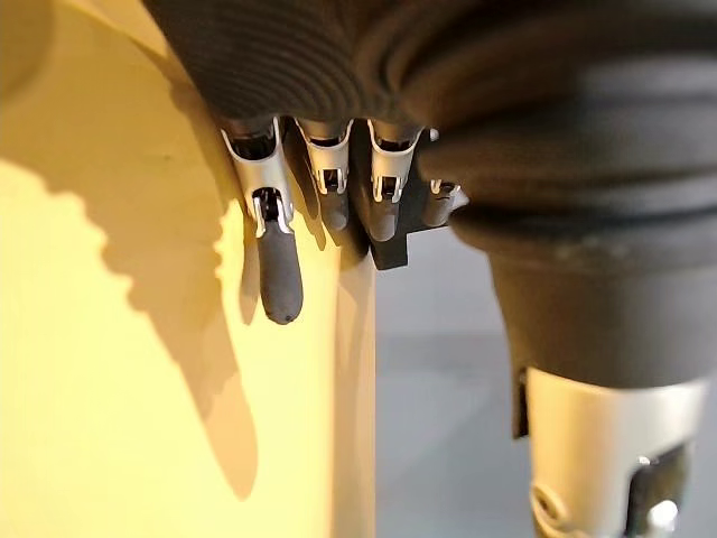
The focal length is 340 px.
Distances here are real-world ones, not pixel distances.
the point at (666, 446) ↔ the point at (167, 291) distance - 9.6cm
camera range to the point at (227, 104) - 8.3cm
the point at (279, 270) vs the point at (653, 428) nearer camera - the point at (653, 428)
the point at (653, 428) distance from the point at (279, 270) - 9.7cm
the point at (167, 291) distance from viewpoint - 7.2cm
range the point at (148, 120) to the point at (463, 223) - 6.8cm
